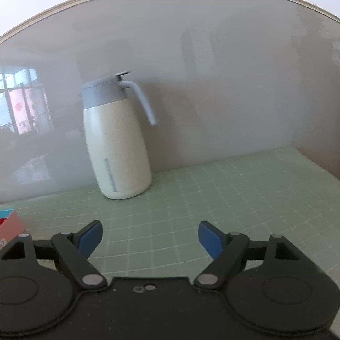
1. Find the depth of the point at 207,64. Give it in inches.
about 18.2 inches
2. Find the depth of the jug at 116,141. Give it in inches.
about 15.1 inches
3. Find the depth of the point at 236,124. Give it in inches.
about 20.8 inches
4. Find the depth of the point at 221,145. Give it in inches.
about 21.5 inches
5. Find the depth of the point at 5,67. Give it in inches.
about 14.8 inches
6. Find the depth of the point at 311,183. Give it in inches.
about 14.3 inches
